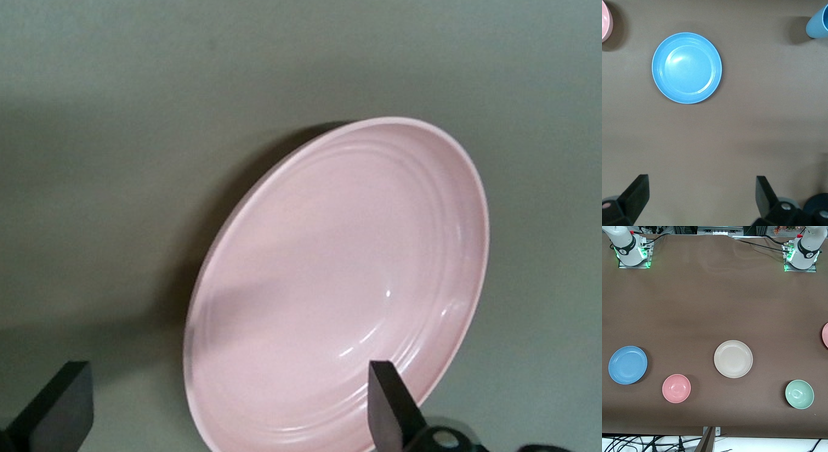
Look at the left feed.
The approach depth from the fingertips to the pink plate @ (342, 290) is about 0.10 m.
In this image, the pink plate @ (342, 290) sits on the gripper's right.
